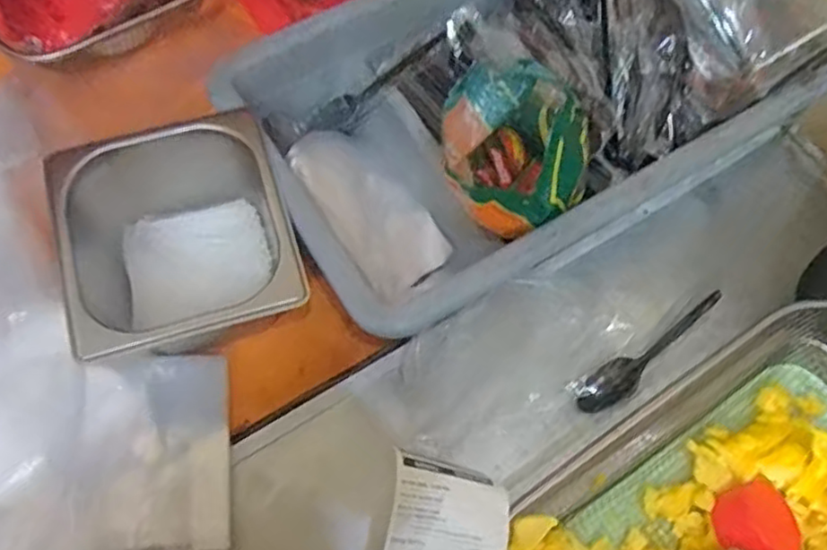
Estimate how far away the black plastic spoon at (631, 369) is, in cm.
54.1
